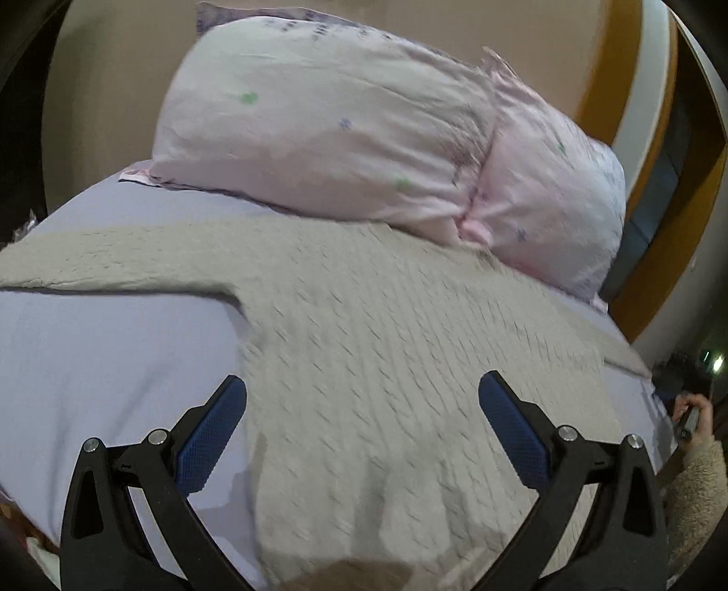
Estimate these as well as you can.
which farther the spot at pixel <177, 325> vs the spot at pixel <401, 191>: the spot at pixel <401, 191>
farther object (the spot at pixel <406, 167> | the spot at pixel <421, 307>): the spot at pixel <406, 167>
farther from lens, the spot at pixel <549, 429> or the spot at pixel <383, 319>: the spot at pixel <383, 319>
